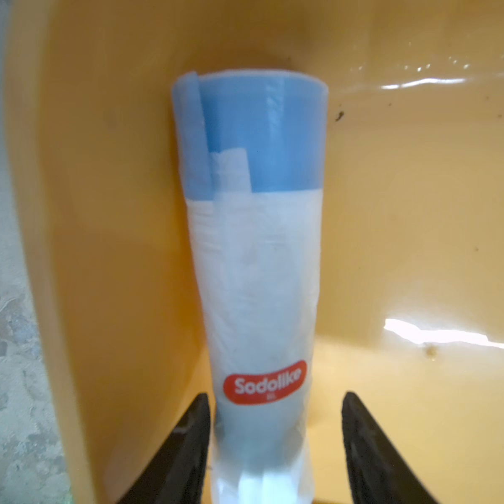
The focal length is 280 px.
The storage box at 499,219, left or right of the fingertips, and how much? Right 8.5 cm
Would the gripper still be short of the storage box at 499,219 after advancing 5.2 cm in the direction it points? No
What vertical offset, in the gripper frame, lies between the storage box at 499,219 and the gripper's approach axis? Up 4.8 cm
